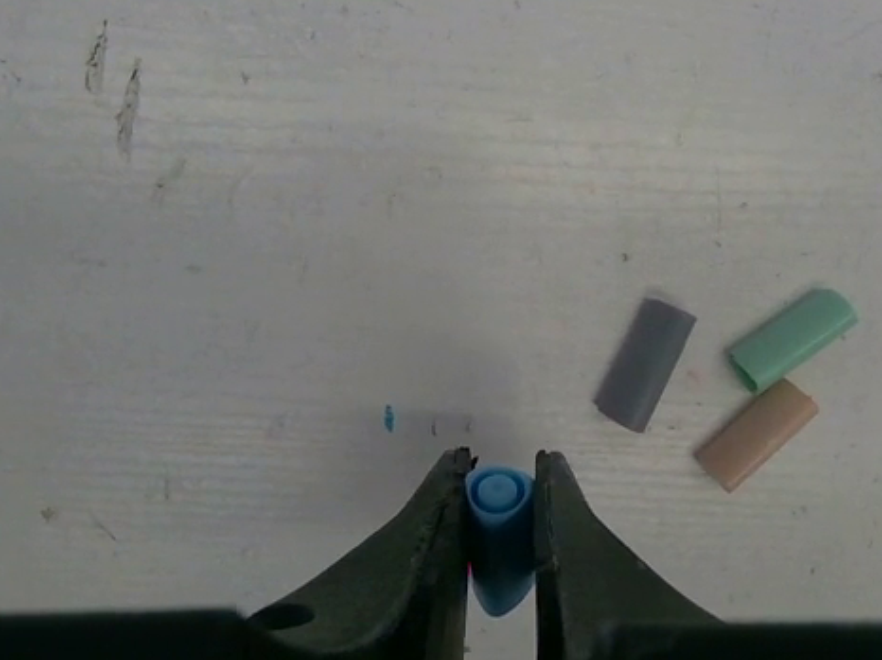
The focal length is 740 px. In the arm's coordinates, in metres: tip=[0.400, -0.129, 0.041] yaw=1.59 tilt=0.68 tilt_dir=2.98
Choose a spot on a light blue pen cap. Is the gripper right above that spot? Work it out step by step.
Light blue pen cap: pixel (498, 521)
Where the gripper would land: (510, 462)
Gap right in the picture ≈ -0.005 m
Gap up in the picture ≈ 0.001 m
Picture right, in the arm's axes = (cos(yaw), sin(yaw)) = (cos(1.59), sin(1.59)) = (-0.019, 1.000)
Picture up, in the arm's axes = (-sin(yaw), cos(yaw)) = (-1.000, -0.019)
Move = gap right · picture right + gap up · picture up = -0.005 · (-0.019, 1.000) + 0.001 · (-1.000, -0.019) = (-0.001, -0.005) m
Target = tip + move = (0.400, -0.129) + (-0.001, -0.005) = (0.399, -0.134) m
Length of the move = √((-0.001)² + (-0.005)²) = 0.005 m
Lined up (within 0.02 m)? 0.005 < 0.02, so yes
